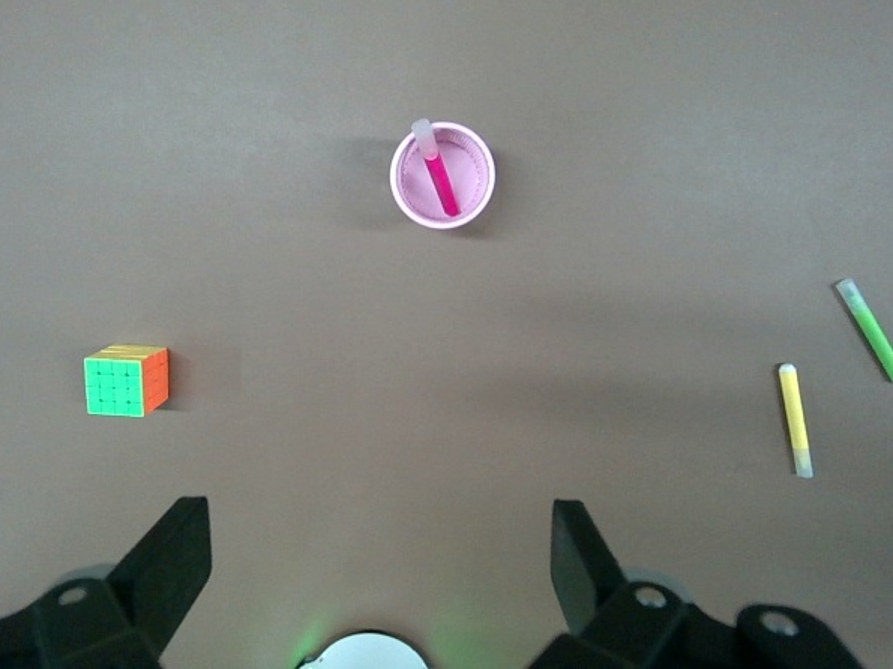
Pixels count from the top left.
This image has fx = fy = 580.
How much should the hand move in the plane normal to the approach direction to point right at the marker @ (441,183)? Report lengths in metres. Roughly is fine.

right: 0.03, then up: 0.15

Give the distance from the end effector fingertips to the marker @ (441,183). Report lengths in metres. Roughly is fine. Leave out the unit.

0.42

